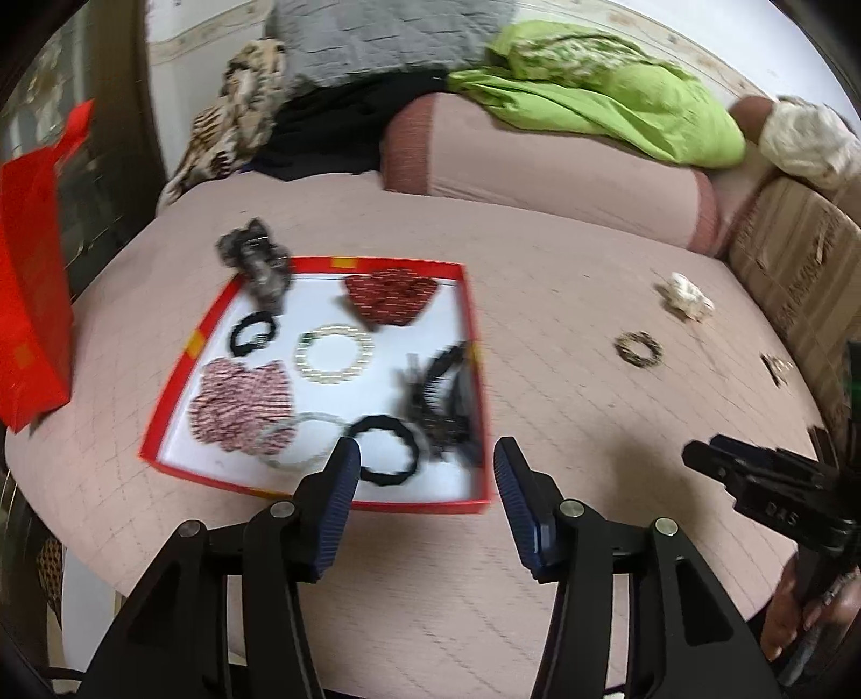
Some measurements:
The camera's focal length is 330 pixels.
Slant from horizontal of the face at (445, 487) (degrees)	2°
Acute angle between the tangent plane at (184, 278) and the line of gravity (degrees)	90°
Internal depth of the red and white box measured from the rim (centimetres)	2.0 cm
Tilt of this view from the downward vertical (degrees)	43°
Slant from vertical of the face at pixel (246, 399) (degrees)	72°
